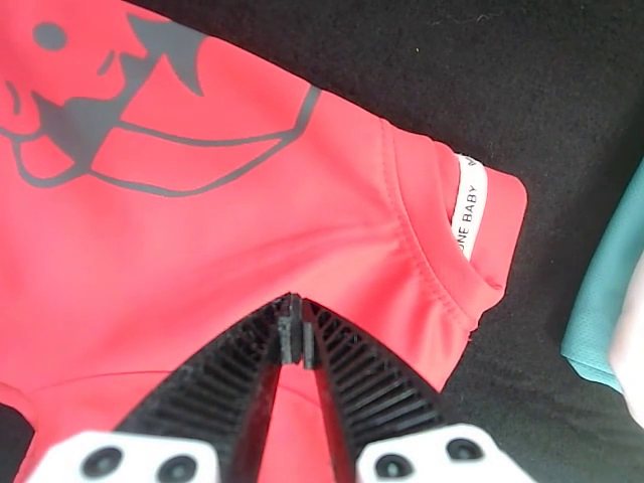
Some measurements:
In the real scene, the point at (617, 45) and the point at (369, 54) are separated by 4.0 inches, point to point.
The distance between the lens and the point at (413, 128) is 7.2 inches.
In this image, the depth of the point at (617, 45) is roughly 7.3 inches.
The camera depth at the point at (641, 327) is 6.2 inches.
The photo places the point at (412, 57) at a depth of 7.1 inches.
The point at (341, 62) sits 7.0 inches from the camera.
A string stretched from the point at (641, 327) to the point at (413, 128) would measure 4.3 inches.
Seen from the camera, the point at (488, 247) lies at a depth of 6.6 inches.
